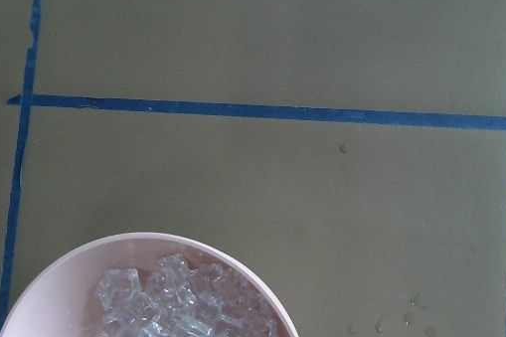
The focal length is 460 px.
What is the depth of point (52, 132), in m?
0.392
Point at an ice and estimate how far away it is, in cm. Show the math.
Pixel: (118, 282)
Endpoints: (97, 295), (137, 275)
Size in the image = √((137 − 97)² + (295 − 275)²) = 45 px
Physical size ≈ 3.1 cm
Distance from the camera = focal length × physical size ÷ size in the image = 460 × 3.1 ÷ 45 = 31.7 cm
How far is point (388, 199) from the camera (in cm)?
34.7
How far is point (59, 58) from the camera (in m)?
0.394
